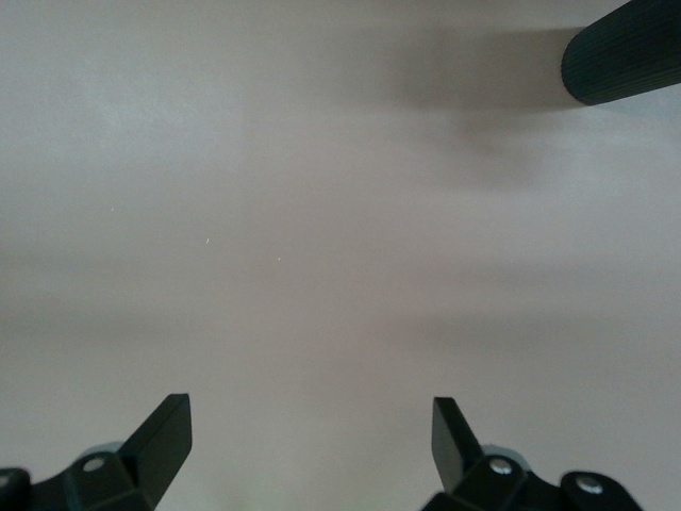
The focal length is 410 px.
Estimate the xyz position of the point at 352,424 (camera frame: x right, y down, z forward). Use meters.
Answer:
(0.014, 0.252, 0.619)

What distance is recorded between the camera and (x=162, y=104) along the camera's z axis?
1.711 ft

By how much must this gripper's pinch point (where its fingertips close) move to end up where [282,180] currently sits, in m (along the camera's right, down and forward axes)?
(-0.069, -0.161, 0.380)

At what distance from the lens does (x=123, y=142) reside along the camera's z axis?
1.737 feet

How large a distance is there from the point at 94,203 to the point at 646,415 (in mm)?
863

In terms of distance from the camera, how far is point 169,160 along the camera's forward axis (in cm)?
53.6

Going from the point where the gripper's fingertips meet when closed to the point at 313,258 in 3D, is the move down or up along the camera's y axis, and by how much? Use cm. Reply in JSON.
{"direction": "up", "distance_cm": 5.8}

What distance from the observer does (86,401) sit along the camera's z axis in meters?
0.602

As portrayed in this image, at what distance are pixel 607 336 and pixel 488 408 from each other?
0.202 meters

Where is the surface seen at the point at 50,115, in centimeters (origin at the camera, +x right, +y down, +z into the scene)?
(-37.4, -18.1, 52.1)

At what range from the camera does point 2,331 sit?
0.576 meters

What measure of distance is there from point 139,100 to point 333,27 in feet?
0.859

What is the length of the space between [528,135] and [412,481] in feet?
1.772

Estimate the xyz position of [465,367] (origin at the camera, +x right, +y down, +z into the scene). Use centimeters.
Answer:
(18.0, 16.3, 60.5)

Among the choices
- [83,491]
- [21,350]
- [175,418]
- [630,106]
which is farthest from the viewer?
[21,350]

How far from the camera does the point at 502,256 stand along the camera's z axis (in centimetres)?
57.3

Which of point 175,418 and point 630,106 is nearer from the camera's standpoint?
point 175,418

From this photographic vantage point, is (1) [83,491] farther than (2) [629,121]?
No

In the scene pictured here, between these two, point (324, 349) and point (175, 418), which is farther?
point (324, 349)

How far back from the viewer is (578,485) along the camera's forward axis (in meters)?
0.095

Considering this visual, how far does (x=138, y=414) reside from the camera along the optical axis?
0.608 metres

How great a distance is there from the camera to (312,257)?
0.566 meters

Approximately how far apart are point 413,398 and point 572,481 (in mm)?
541

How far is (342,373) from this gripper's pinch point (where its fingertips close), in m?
0.452

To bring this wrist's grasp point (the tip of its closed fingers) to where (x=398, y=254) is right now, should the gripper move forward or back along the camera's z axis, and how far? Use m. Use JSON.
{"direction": "forward", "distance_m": 0.405}

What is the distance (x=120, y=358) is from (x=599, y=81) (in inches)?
28.03

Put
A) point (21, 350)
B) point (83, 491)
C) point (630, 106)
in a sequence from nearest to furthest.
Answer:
point (83, 491)
point (630, 106)
point (21, 350)
